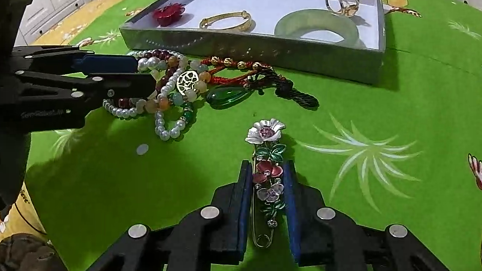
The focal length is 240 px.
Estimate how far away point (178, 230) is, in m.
0.065
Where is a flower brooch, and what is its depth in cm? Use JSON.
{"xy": [263, 135], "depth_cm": 13.5}
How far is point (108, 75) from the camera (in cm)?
13.8
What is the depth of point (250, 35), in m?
0.180
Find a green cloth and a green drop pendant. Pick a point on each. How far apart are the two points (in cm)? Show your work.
Green cloth: pixel (445, 101), depth ~ 15.2 cm
Green drop pendant: pixel (221, 98), depth ~ 17.2 cm
Difference in the image plane ~ 18.1 cm
Depth difference = 17.2 - 15.2 = 2.0 cm
Straight-line distance = sqrt(difference in the image plane**2 + depth difference**2) = sqrt(18.1**2 + 2.0**2) = 18.2 cm
